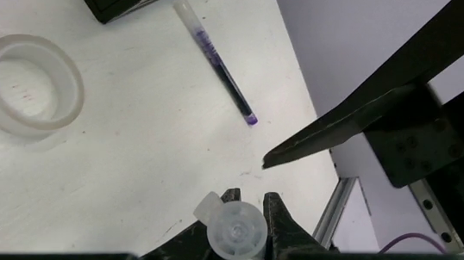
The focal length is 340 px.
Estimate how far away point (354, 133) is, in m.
0.181
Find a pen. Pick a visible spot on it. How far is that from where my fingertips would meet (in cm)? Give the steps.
Where the fingertips would meet: pixel (253, 198), depth ≈ 14.9 cm
Pen: pixel (182, 7), depth ≈ 30.4 cm
Ahead = object depth − fingertip depth = 30.4 − 14.9 = 15.5 cm
Right of the fingertips ≈ -7.0 cm
Down from the fingertips ≈ -15.6 cm
Distance = √(ahead² + right² + down²) = √(15.5² + (-7.0)² + (-15.6)²) = 23.1 cm
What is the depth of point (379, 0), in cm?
50.0
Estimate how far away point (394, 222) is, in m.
0.681
